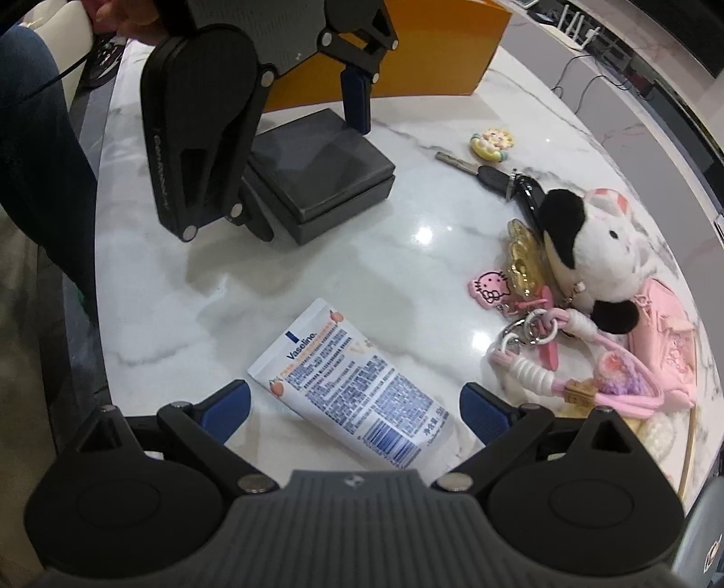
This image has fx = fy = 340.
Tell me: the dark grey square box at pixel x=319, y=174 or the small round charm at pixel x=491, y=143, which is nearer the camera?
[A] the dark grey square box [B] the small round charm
[A]
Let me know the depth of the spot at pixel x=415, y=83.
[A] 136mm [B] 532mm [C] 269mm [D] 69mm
[C]
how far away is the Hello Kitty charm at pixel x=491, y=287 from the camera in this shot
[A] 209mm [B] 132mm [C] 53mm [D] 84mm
[A]
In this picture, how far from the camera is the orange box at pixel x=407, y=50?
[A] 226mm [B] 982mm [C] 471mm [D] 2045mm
[A]
